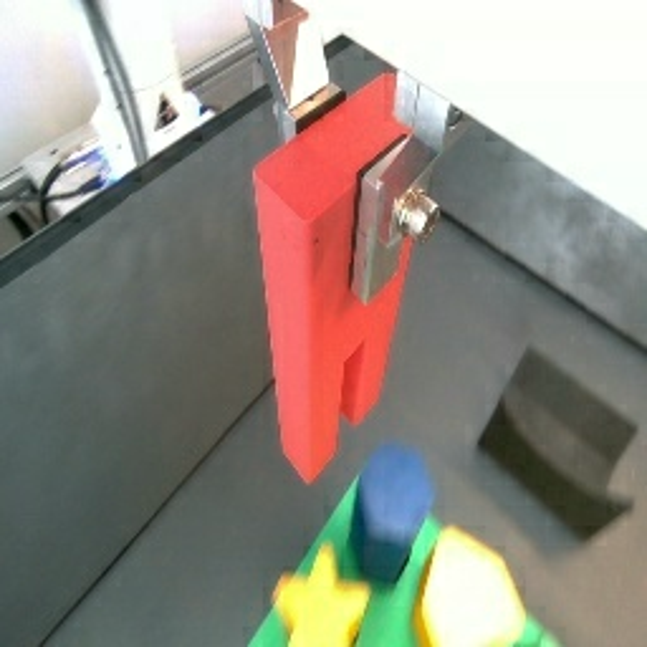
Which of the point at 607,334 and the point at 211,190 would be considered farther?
the point at 607,334

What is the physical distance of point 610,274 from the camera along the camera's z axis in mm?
502

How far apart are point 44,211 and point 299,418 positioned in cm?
59.9

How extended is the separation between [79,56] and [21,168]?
186 mm

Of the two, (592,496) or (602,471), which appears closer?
(592,496)

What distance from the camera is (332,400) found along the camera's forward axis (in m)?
0.198

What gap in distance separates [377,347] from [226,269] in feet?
0.873

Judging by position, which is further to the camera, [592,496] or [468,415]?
[468,415]

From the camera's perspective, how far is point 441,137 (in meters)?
0.101

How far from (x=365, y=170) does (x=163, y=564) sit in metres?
0.368

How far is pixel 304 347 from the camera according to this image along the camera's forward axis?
15.4 centimetres

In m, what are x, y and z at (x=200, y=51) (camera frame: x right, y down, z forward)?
(-0.267, -0.478, 0.912)

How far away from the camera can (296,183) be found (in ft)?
0.391

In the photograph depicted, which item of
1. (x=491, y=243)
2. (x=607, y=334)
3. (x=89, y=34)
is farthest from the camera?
(x=491, y=243)

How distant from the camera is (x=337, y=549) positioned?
337 millimetres

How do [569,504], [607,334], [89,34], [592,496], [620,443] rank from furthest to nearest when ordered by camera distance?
[607,334]
[89,34]
[620,443]
[569,504]
[592,496]

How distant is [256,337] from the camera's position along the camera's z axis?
45.7 cm

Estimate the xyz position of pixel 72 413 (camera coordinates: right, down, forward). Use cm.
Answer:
(-22.1, 5.9, 35.5)

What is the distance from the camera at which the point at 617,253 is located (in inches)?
19.67

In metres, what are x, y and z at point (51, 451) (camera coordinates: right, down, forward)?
(-0.233, 0.083, 0.346)

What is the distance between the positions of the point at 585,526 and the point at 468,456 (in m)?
0.113

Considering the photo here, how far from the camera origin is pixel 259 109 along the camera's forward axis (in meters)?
0.459

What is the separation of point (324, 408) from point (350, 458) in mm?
247
